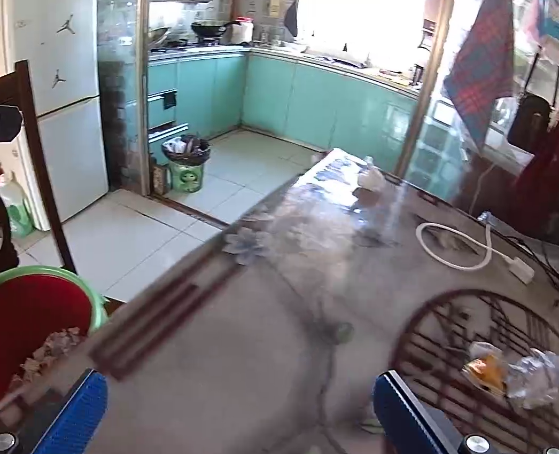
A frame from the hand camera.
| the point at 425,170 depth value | 1.08 m |
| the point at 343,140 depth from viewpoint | 2.57 m |
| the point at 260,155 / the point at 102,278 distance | 1.56 m |
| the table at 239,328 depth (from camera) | 0.28 m |
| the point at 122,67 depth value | 1.44 m |
